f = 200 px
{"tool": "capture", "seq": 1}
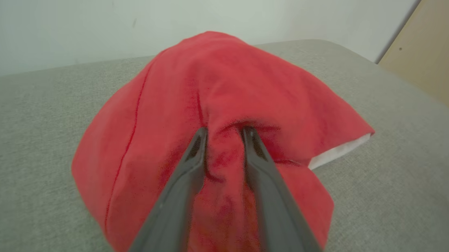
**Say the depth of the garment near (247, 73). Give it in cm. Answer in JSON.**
{"result_cm": 12}

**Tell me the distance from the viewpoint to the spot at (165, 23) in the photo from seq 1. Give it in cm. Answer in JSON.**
{"result_cm": 43}

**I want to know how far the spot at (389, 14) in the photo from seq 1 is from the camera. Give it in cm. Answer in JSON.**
{"result_cm": 83}

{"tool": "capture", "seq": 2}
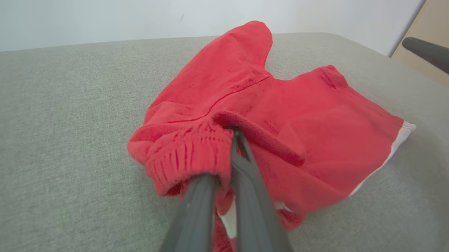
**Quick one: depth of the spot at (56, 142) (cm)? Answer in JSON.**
{"result_cm": 17}

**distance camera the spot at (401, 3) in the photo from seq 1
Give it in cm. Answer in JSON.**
{"result_cm": 82}

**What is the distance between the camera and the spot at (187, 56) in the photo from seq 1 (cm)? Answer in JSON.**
{"result_cm": 12}

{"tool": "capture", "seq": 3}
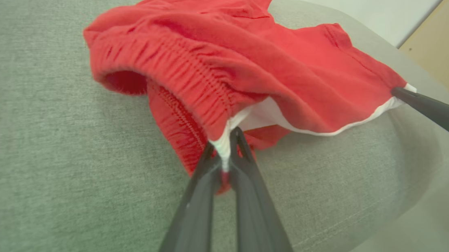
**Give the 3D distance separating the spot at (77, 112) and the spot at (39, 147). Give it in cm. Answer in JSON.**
{"result_cm": 3}

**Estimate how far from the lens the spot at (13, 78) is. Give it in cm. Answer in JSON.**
{"result_cm": 12}

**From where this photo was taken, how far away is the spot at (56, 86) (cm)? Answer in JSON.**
{"result_cm": 13}

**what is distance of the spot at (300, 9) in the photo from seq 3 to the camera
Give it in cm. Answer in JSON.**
{"result_cm": 40}

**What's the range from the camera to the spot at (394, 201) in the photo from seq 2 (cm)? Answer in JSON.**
{"result_cm": 19}

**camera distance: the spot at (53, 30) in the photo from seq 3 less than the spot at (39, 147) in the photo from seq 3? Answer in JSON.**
{"result": false}

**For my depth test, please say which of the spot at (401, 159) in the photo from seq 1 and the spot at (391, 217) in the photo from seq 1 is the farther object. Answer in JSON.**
{"result": "spot at (401, 159) in the photo from seq 1"}

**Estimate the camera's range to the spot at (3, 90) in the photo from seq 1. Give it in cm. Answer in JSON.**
{"result_cm": 19}

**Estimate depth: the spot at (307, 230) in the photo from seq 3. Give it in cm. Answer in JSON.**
{"result_cm": 14}

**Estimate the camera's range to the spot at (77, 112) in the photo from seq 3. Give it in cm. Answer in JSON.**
{"result_cm": 12}

